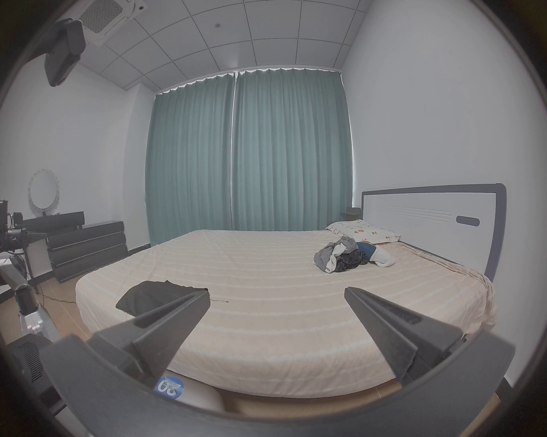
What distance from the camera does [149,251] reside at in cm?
85.0

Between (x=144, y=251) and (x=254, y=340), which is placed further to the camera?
(x=144, y=251)

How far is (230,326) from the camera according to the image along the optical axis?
1.155 ft

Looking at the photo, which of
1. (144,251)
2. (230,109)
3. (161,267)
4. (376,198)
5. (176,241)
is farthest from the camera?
(230,109)

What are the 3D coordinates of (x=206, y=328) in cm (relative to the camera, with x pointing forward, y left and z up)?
(33.3, 18.6, -30.5)

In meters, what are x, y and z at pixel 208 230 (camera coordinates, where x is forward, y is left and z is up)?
(1.686, 0.784, -0.145)

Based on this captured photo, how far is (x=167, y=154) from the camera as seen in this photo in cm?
195.7

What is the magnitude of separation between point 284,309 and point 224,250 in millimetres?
682

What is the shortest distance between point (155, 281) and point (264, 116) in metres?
2.223

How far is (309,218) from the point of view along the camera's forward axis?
6.582ft

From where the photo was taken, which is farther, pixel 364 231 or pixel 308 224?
pixel 308 224

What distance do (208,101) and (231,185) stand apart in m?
1.454

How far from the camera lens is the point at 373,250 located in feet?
2.313

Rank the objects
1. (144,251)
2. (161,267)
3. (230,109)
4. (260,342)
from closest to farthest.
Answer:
(260,342) → (161,267) → (144,251) → (230,109)

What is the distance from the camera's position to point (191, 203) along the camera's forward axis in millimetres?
2039

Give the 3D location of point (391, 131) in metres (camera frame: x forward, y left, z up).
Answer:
(1.012, -1.088, 0.802)

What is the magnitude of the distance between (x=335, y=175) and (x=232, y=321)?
2.047 m

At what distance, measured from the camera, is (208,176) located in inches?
78.06

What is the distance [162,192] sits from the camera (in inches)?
80.05

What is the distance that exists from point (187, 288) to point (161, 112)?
10.000 feet

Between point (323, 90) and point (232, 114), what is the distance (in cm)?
142.3

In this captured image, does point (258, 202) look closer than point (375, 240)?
No

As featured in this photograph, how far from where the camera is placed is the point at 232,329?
342 mm
